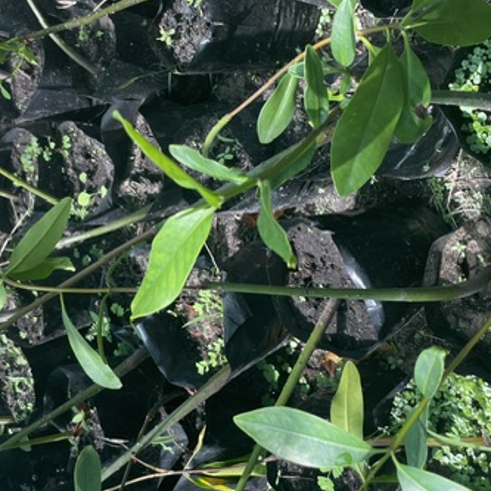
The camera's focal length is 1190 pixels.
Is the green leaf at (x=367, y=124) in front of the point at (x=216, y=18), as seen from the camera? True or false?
True.

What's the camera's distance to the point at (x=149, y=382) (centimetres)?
The depth is 138.3 centimetres.

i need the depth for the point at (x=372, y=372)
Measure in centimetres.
The point at (x=372, y=372) sits about 120.2 centimetres away.

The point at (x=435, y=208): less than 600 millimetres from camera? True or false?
False.

